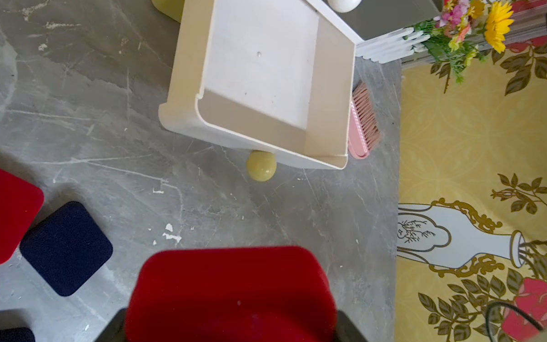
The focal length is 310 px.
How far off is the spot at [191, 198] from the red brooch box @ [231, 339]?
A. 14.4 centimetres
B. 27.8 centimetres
B
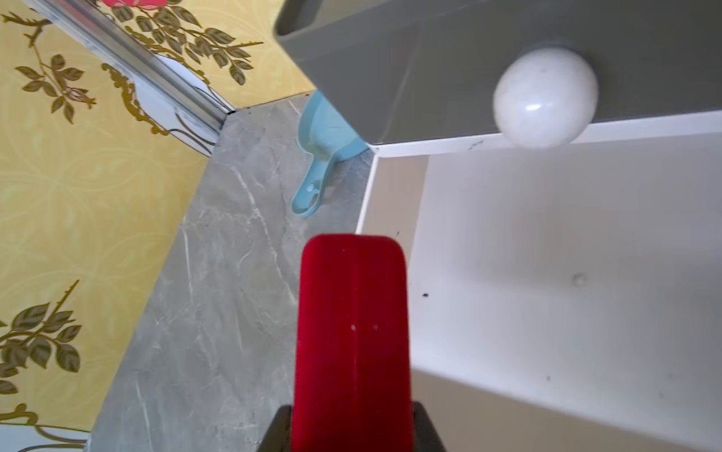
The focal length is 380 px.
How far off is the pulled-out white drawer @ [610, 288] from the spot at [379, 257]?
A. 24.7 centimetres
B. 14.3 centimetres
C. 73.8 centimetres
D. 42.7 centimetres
B
